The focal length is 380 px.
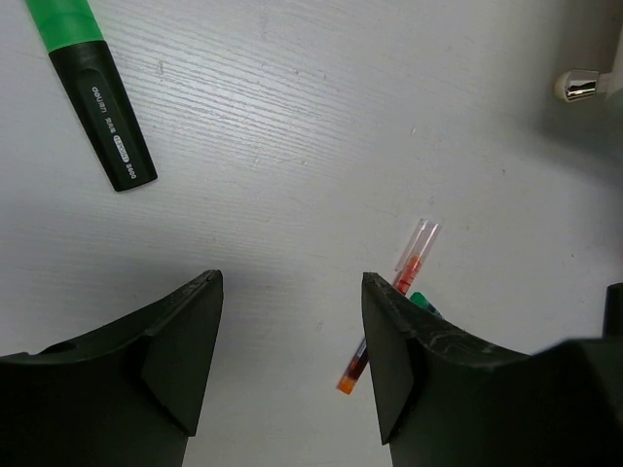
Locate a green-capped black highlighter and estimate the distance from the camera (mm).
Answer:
[98,98], 191 mm

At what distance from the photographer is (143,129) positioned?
0.212m

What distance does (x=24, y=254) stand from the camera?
0.670 feet

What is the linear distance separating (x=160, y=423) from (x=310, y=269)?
0.177m

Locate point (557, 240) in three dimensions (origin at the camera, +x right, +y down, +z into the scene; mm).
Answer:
(221, 3, 330)

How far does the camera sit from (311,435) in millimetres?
283

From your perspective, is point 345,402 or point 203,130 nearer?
point 203,130

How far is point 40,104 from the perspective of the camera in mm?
195

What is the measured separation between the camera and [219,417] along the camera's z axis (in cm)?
25.7

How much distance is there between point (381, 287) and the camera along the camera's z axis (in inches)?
4.86

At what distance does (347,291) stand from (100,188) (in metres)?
0.169

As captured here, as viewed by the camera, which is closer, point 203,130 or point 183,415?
point 183,415

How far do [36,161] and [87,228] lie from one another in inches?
1.64

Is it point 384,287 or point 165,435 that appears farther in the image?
point 384,287

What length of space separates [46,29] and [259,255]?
160 mm

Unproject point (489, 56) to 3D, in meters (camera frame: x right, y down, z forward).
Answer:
(0.135, -0.132, 0.276)

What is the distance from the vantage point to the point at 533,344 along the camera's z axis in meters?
0.343

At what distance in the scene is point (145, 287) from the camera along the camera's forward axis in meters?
0.227
